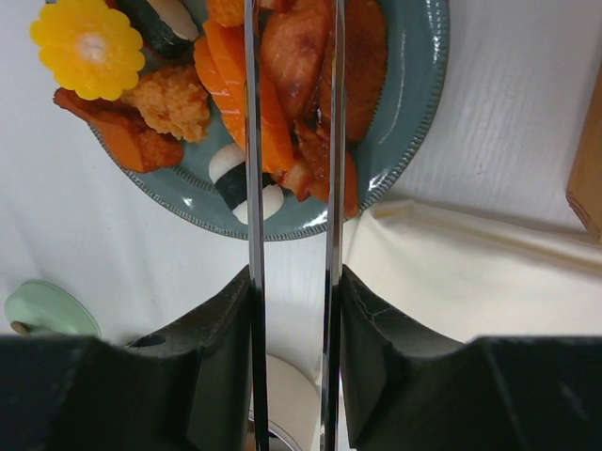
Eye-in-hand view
Question: Turning the camera which way, right or left, would succeed in moving the lime-green lid toward the centre of the frame?
Answer: left

Question: When adding a border on one side to centre the lime-green lid, which side gets the border, left or right?
Answer: left

